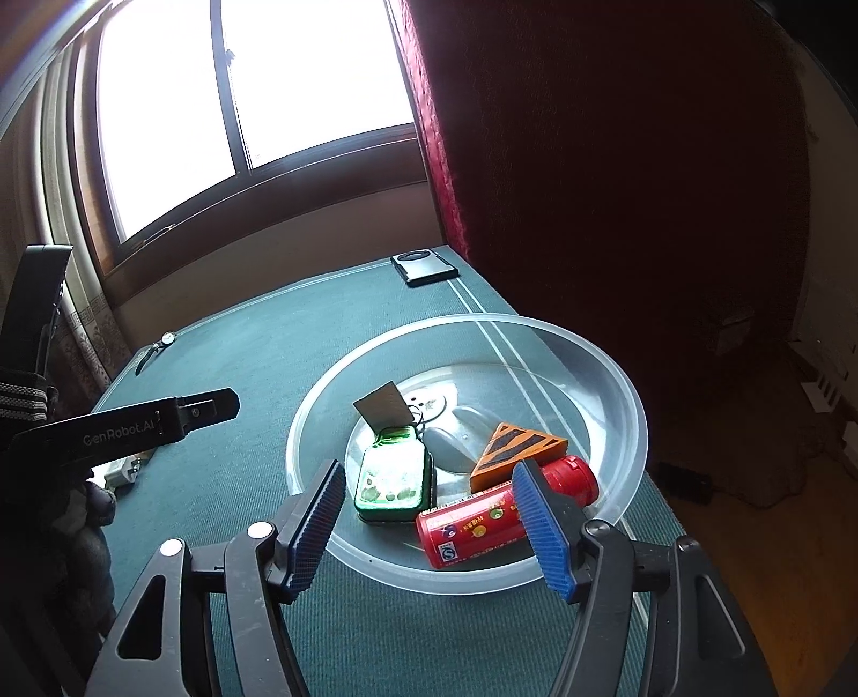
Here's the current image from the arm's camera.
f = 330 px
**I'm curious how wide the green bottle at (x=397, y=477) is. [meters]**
Something like 0.044m.

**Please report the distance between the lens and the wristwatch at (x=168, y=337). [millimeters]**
The depth is 524mm.

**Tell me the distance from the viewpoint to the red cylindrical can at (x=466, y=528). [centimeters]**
Maybe 14.0cm.

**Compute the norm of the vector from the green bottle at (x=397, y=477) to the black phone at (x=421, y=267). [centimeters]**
Roughly 38.9cm in a straight line.

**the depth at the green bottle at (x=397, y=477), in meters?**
Around 0.183m.

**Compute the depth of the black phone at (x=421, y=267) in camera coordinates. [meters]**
I'd estimate 0.497m.

